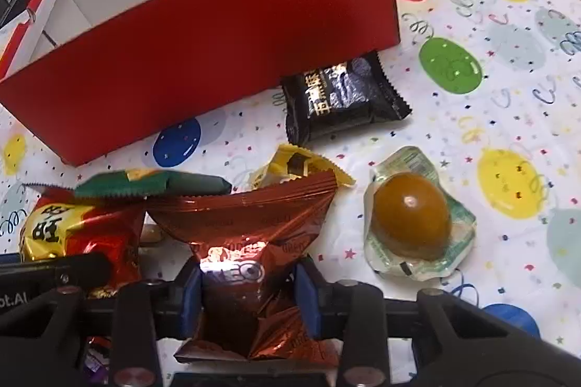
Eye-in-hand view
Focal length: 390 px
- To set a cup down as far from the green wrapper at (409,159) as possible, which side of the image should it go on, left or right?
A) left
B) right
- A)
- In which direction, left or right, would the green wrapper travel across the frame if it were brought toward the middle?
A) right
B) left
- B)
